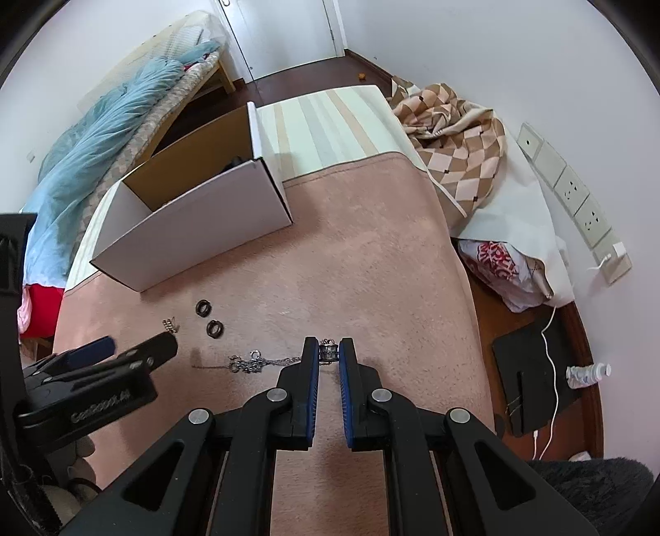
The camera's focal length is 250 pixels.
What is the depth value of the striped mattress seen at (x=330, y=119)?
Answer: 10.8 in
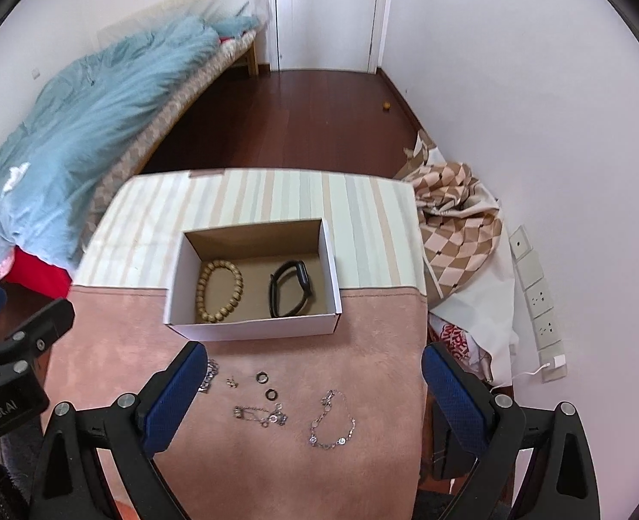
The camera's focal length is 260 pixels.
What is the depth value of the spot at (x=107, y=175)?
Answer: 18.4 in
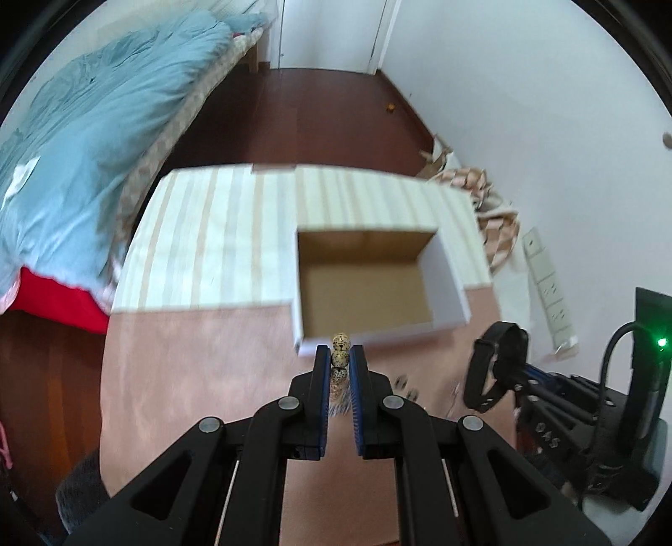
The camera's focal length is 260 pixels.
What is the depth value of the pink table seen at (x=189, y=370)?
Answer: 9.8 in
